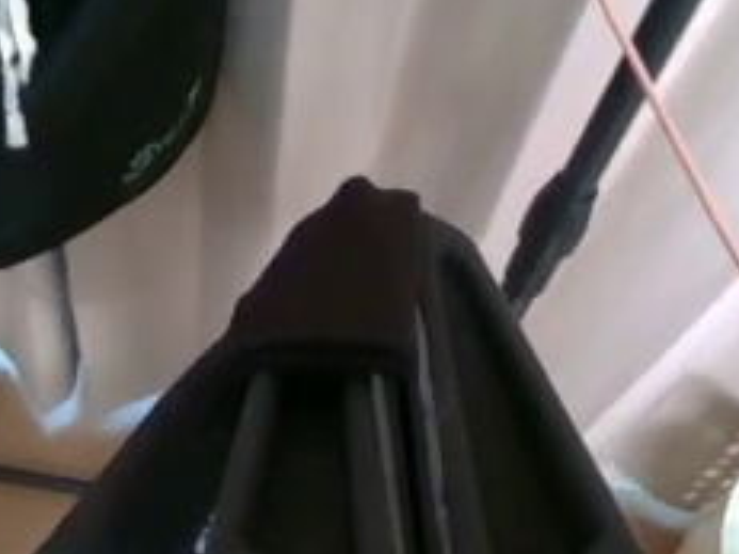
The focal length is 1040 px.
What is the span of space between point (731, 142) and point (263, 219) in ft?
1.274

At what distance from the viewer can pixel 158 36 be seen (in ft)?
2.115

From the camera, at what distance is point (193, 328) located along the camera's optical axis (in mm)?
1225

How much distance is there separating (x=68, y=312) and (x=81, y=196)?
0.395 meters

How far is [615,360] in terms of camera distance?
1087 millimetres

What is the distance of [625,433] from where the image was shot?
1.276 meters

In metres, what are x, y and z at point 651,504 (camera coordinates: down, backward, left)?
(0.298, -1.403, -0.370)

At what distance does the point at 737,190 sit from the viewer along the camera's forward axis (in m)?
0.854

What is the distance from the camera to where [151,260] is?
3.477ft

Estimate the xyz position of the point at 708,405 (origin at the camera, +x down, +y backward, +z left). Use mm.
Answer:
(144, -1210, -383)

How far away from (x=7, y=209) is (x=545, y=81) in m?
0.377

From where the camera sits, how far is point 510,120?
0.789m

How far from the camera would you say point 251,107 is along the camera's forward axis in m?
0.821

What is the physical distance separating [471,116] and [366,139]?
11.5cm

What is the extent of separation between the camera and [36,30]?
0.561 metres

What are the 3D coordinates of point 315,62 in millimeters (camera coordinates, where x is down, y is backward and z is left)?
(-156, -760, 40)

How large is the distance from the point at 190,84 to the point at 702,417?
77.2 cm
